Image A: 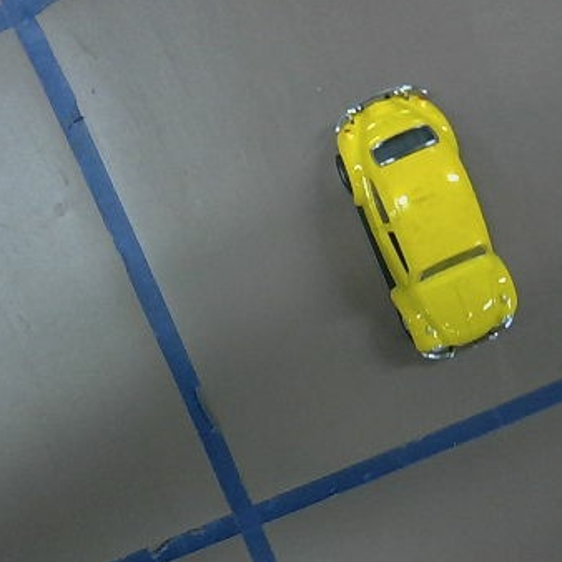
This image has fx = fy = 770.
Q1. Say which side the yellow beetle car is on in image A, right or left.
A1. right

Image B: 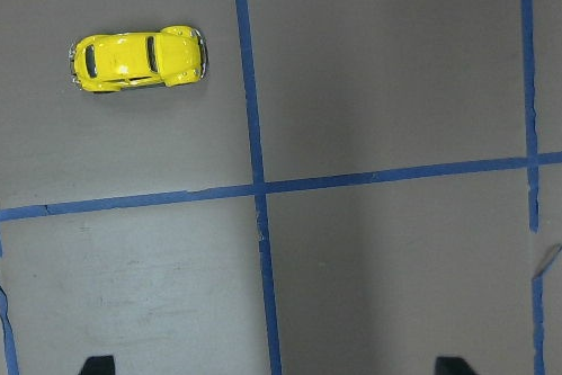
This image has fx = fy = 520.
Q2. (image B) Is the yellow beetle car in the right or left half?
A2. left

